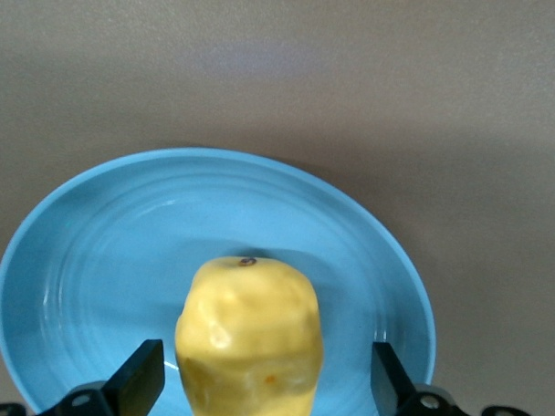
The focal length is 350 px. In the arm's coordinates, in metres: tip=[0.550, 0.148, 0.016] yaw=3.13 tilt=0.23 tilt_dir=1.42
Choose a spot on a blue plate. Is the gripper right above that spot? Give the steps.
Blue plate: at (100, 265)
Going straight down, the gripper lands at: (271, 348)
Gap right in the image ≈ -0.079 m
Gap up in the image ≈ 0.037 m
Image right, in the arm's axes = (cos(yaw), sin(yaw)) = (cos(3.13), sin(3.13)) = (-1.000, 0.012)
Image up, in the arm's axes = (-sin(yaw), cos(yaw)) = (-0.012, -1.000)
Move = gap right × image right + gap up × image up = -0.079 × (-1.000, 0.012) + 0.037 × (-0.012, -1.000) = (0.079, -0.038) m
Goal = tip + move = (0.550, 0.148) + (0.079, -0.038) = (0.629, 0.110) m
Distance to move = √(0.079² + (-0.038)²) = 0.088 m
Lined up (within 0.02 m)? 0.088 ≥ 0.02, so no
